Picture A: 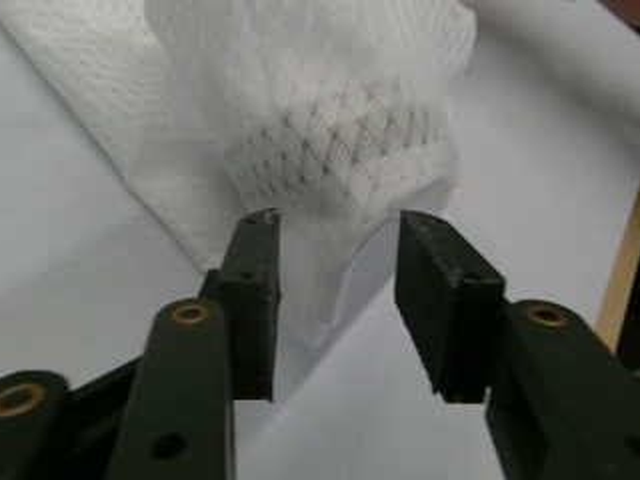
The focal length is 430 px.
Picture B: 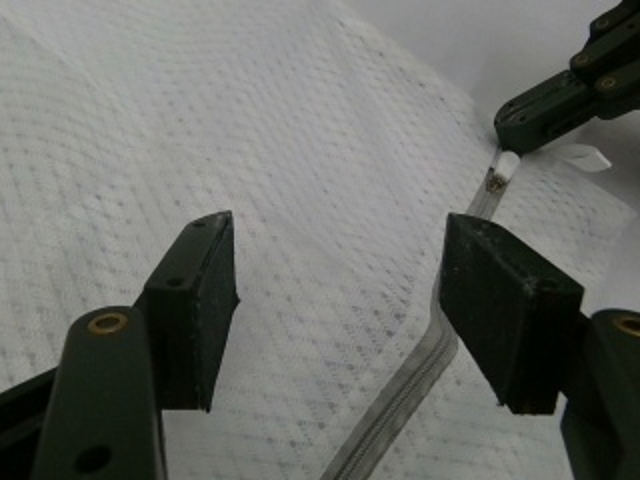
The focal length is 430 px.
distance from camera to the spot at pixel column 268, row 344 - 144 millimeters
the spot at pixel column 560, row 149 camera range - 249 millimeters
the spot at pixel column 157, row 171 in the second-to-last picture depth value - 160 millimeters
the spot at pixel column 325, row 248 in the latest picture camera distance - 168 millimeters
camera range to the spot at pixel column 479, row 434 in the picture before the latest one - 170 millimeters
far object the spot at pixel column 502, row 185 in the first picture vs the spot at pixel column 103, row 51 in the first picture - the spot at pixel column 502, row 185 in the first picture
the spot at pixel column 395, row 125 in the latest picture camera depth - 213 millimeters
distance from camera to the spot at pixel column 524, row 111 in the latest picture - 215 millimeters
